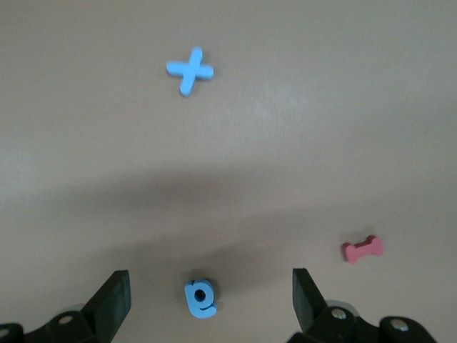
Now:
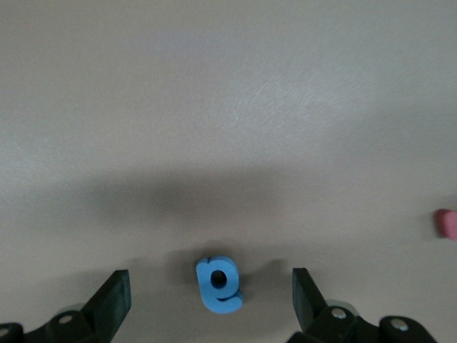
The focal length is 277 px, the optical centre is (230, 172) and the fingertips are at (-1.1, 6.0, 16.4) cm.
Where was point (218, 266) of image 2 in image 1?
[200, 287]
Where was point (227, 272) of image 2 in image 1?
[205, 291]
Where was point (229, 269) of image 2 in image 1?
[207, 288]
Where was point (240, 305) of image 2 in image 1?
[215, 312]
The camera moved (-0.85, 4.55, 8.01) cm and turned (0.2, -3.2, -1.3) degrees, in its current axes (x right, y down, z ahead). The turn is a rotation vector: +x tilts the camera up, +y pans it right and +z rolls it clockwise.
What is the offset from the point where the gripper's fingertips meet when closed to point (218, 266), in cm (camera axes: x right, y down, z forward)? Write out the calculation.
Match in image 1: (200, 287)
Lens distortion: small
With the camera's turn undone = (200, 287) rotated by (-0.2, 3.2, 1.3) degrees = (213, 287)
Disparity in y = 287 - 266 = 21 px
Pixels from centre = 287 - 172 = 115 px
Depth = (focal length · move down - pixels from centre · move ahead) / disparity = (277 · 4.55 - 115 · 8.01) / 21 = (1260.35 - 921.15) / 21 = 339.2 / 21 = 16.2 cm
Right of the camera = (x - centre x) · depth / focal length = (218 - 230) · 16.2 / 277 = -0.7 cm
Down from the camera = (y - centre y) · depth / focal length = (266 - 172) · 16.2 / 277 = 5.5 cm
Offset = (right, down, depth) - fingertips = (-0.7, 5.5, 16.2) - (-1.1, 6.0, 16.4) = (0.4, -0.5, -0.2) cm
Would the fingertips close on that exact spot? yes
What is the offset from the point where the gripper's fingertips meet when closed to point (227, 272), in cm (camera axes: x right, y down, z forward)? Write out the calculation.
Match in image 1: (205, 291)
Lens distortion: small
With the camera's turn undone = (205, 291) rotated by (-0.2, 3.2, 1.3) degrees = (218, 291)
Disparity in y = 291 - 272 = 19 px
Pixels from centre = 291 - 172 = 119 px
Depth = (focal length · move down - pixels from centre · move ahead) / disparity = (277 · 4.55 - 119 · 8.01) / 19 = (1260.35 - 953.19) / 19 = 307.16 / 19 = 16.2 cm
Right of the camera = (x - centre x) · depth / focal length = (227 - 230) · 16.2 / 277 = -0.2 cm
Down from the camera = (y - centre y) · depth / focal length = (272 - 172) · 16.2 / 277 = 5.8 cm
Offset = (right, down, depth) - fingertips = (-0.2, 5.8, 16.2) - (-1.1, 6.0, 16.4) = (0.9, -0.2, -0.2) cm
Would the fingertips close on that exact spot? yes
